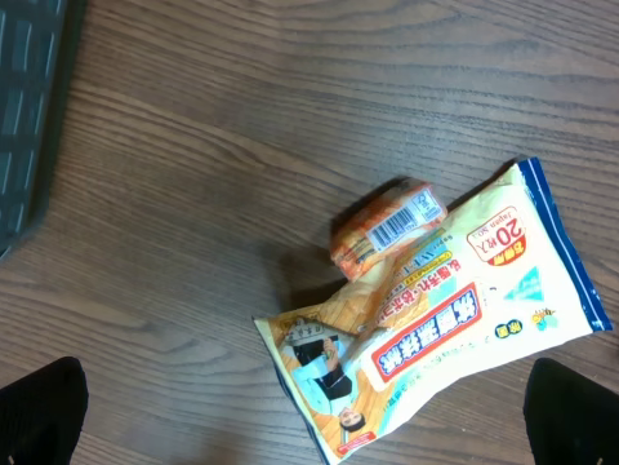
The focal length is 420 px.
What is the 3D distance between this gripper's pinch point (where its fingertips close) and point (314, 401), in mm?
194

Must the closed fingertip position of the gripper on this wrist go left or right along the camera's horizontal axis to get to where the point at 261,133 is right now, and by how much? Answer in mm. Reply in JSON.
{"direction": "left", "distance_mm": 31}

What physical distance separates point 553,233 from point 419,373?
135 millimetres

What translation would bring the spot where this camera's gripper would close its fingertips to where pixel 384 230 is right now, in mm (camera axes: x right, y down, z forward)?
(48, -35, 158)

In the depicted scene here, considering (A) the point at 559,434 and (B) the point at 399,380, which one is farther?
(B) the point at 399,380

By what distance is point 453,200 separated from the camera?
0.990 feet

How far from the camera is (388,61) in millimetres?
286

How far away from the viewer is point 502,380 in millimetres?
326

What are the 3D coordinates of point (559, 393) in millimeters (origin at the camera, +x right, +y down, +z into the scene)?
(46, 30, 78)

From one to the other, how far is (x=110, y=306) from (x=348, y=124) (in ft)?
0.76

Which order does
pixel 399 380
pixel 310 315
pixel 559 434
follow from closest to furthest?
pixel 559 434 → pixel 310 315 → pixel 399 380

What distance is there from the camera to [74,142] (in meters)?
0.30

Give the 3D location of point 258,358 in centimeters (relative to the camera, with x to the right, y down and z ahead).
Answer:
(-4.1, 10.0, 33.2)

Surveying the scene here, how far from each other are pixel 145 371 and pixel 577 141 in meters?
0.37

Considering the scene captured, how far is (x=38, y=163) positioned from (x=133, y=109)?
0.07m

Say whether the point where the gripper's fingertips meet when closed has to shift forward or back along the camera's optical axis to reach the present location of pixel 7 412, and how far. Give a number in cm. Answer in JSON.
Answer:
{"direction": "back", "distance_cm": 2.4}

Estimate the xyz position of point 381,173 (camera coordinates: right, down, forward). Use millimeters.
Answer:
(51, -42, 300)

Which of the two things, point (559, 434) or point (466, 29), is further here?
point (466, 29)

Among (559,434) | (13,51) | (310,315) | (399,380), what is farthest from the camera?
(399,380)

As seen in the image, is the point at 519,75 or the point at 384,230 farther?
the point at 519,75

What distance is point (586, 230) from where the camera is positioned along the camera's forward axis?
11.87 inches

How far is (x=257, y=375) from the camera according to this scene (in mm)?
335

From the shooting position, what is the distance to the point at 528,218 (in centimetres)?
28.0

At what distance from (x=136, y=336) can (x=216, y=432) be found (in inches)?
4.11

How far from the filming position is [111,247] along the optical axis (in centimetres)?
32.0

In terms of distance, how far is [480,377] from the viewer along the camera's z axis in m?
0.33

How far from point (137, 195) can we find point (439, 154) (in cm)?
22.2
